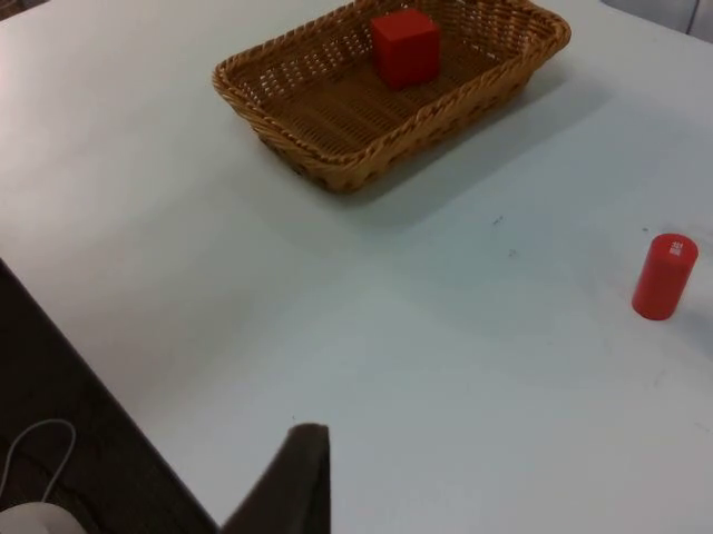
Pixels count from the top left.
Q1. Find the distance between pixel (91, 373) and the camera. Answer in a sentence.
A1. Seen from the camera, pixel (91, 373) lies at a depth of 47.4 centimeters.

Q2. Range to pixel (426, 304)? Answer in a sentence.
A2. From where the picture was taken, pixel (426, 304) is about 49.5 centimeters away.

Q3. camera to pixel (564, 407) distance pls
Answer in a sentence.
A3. The camera is separated from pixel (564, 407) by 43.4 centimeters.

